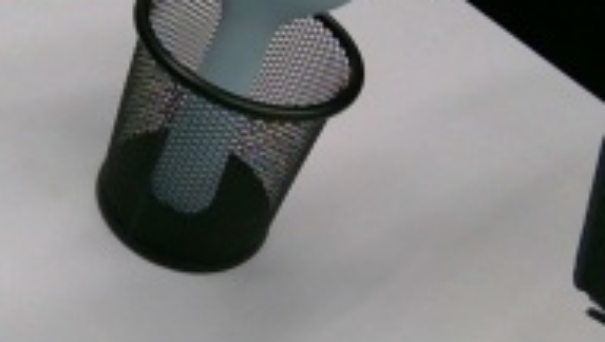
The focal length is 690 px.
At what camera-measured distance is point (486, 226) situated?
0.396m

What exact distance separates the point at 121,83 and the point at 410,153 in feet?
0.568

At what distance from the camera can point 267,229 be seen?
0.313m

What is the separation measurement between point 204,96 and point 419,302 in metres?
0.164

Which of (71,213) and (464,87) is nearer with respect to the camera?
(71,213)

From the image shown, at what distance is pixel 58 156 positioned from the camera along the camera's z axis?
0.310 m

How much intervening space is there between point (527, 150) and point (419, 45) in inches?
4.29

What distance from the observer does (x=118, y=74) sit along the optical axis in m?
0.366

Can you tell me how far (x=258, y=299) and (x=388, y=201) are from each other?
110mm

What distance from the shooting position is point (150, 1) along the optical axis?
0.252 meters

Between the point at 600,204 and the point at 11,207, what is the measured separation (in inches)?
9.74

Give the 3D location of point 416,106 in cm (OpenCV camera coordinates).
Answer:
(7.2, -4.2, 45.6)

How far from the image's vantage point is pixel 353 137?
406mm

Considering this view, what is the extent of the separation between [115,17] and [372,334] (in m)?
0.234

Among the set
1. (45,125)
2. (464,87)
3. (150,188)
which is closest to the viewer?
(150,188)

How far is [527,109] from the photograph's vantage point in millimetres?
509

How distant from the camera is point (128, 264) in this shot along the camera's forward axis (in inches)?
11.23

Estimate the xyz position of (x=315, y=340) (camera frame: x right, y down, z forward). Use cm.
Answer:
(0.5, 7.2, 29.6)

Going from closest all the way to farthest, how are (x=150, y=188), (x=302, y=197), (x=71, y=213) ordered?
(x=150, y=188)
(x=71, y=213)
(x=302, y=197)

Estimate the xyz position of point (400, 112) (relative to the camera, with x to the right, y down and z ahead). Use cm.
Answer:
(6.0, -3.7, 44.5)

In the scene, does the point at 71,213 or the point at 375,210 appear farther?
the point at 375,210

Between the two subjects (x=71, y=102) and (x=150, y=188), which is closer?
(x=150, y=188)

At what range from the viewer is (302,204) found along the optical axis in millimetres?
352
